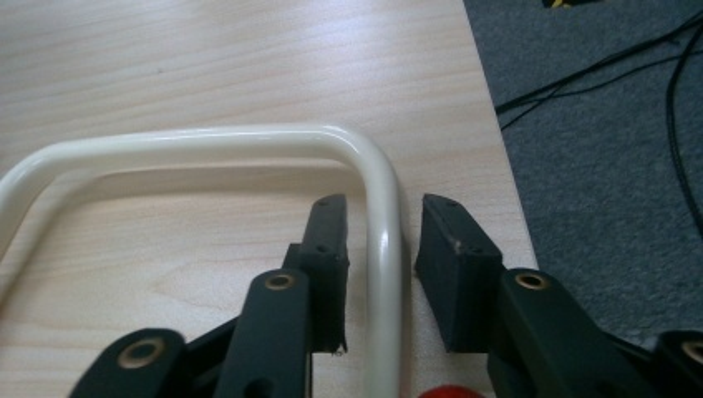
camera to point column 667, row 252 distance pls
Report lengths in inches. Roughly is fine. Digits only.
28
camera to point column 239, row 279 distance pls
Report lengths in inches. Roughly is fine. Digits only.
5
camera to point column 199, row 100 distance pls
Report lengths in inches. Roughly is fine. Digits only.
7
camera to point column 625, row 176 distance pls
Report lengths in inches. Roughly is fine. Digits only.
31
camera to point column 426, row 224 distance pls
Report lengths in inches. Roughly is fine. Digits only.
4
